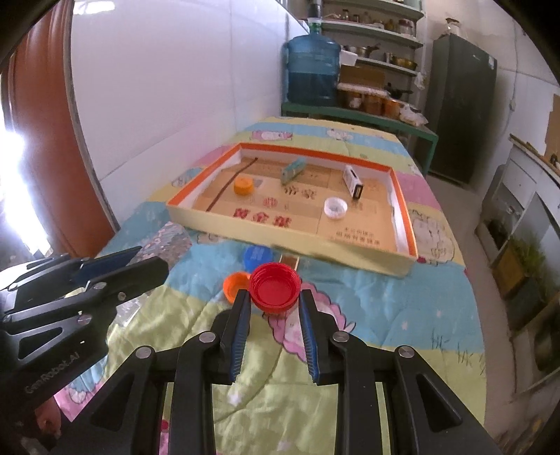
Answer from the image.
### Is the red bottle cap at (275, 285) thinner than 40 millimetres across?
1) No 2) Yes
2

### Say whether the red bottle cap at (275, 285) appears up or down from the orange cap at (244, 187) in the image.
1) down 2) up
1

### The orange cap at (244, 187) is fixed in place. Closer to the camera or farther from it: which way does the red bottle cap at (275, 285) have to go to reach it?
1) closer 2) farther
2

